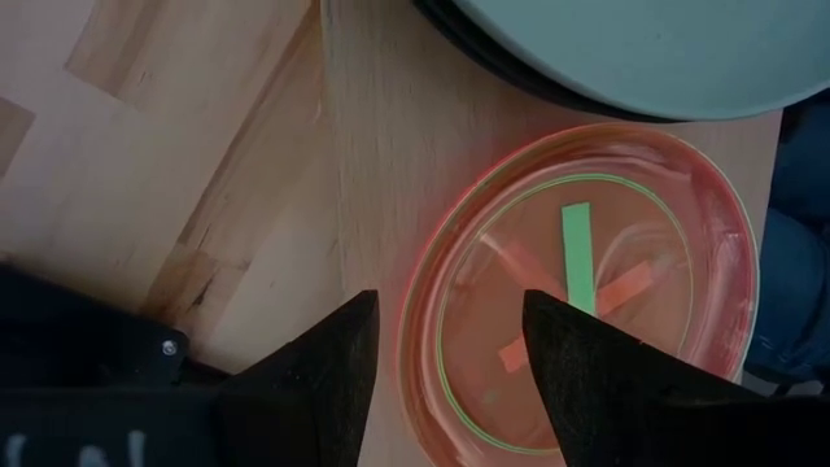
L/R offset from the gripper to the mint-green plate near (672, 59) - 0.060 m right.
Up/down (gripper camera) from the tool axis to the mint-green plate - Up.
